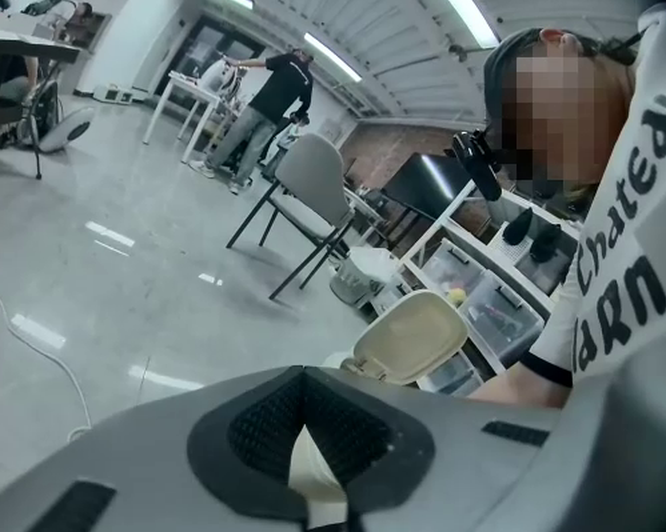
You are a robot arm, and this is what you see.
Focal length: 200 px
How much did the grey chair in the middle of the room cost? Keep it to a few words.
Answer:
Can't tell from the photo.
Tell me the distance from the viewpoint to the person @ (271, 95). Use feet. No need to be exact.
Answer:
5 ft
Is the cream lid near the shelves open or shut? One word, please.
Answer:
Open
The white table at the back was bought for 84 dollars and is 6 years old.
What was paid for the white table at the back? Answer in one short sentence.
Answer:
The white table was bought for 84 dollars.
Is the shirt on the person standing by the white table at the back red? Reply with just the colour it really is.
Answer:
Black
